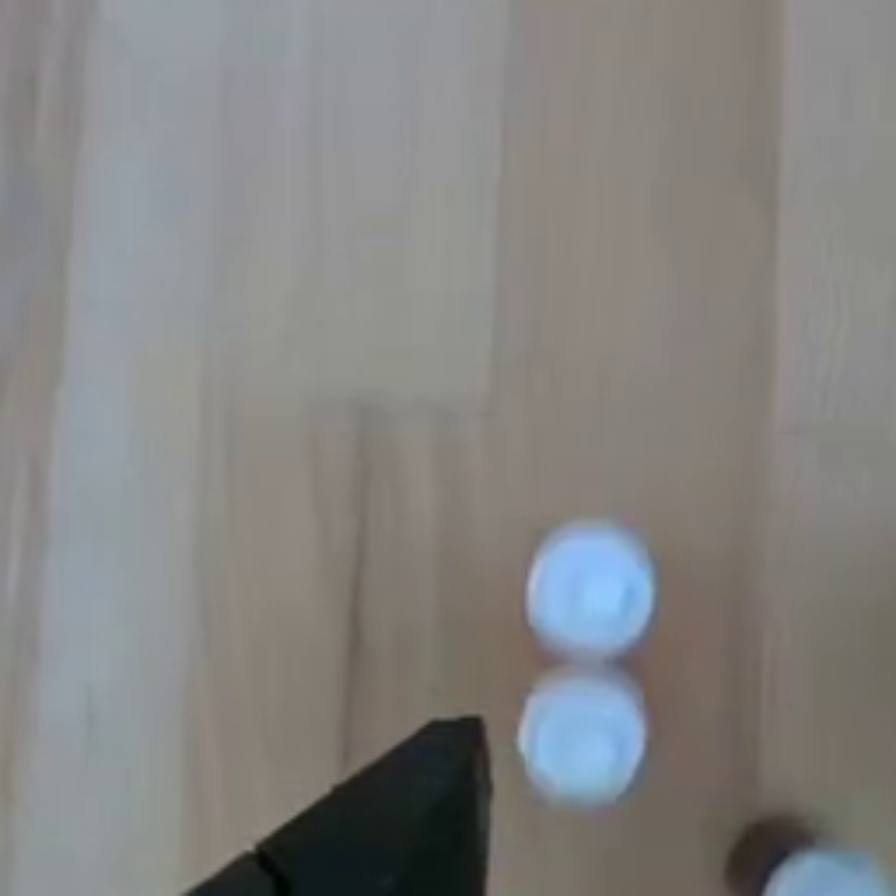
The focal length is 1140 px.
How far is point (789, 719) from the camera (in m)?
0.189
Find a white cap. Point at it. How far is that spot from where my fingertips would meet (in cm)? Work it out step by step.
Where the fingertips would meet: pixel (694, 739), depth ≈ 11.0 cm
White cap: pixel (593, 586), depth ≈ 14.9 cm
Forward = object depth − fingertip depth = 14.9 − 11.0 = 3.9 cm
Right of the fingertips ≈ -1.0 cm
Down from the fingertips ≈ -1.3 cm
Distance = √(forward² + right² + down²) = √(3.9² + (-1.0)² + (-1.3)²) = 4.2 cm
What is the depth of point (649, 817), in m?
0.187
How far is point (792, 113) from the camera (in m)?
0.193
